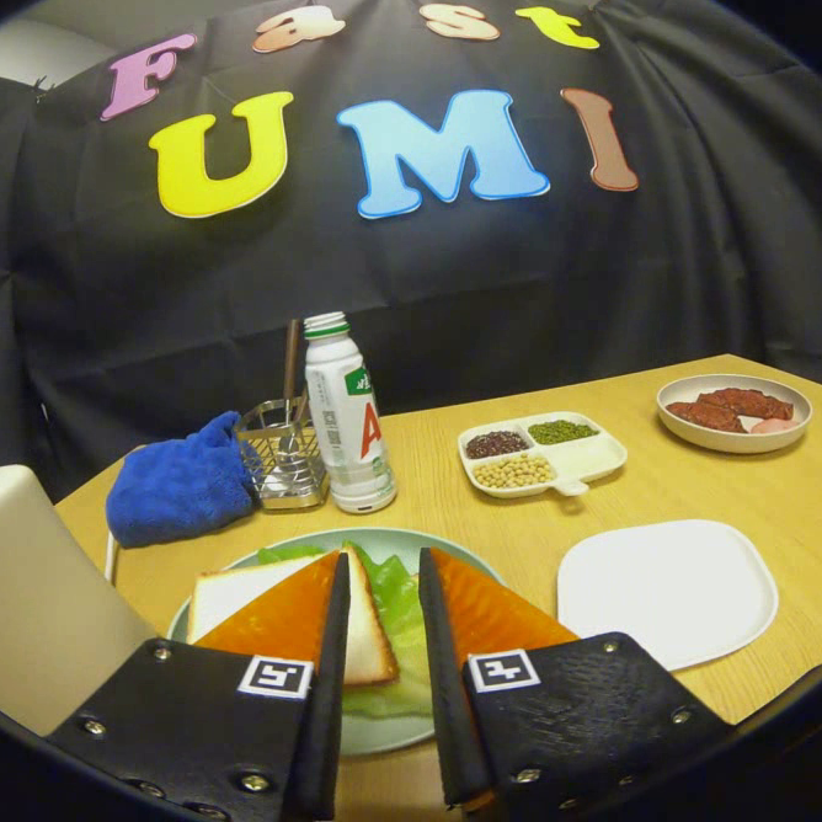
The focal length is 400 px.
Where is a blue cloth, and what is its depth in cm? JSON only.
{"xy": [180, 479], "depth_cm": 37.9}
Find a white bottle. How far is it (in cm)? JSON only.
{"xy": [347, 427], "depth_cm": 34.3}
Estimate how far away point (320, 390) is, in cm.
33.7
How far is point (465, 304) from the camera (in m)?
0.662
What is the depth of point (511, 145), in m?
0.570
